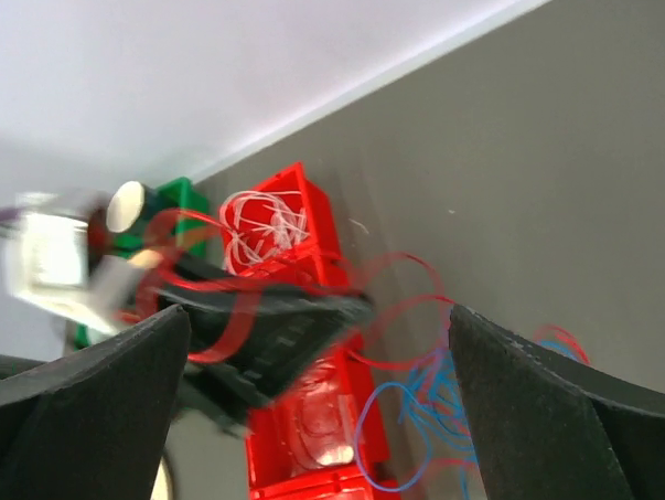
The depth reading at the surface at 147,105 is 65.0 centimeters.
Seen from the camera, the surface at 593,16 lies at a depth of 49.2 centimeters.
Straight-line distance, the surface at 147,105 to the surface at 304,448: 53.6 centimeters.
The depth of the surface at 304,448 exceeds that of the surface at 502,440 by 39.9 centimeters.
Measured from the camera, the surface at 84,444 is 8.2 centimeters away.
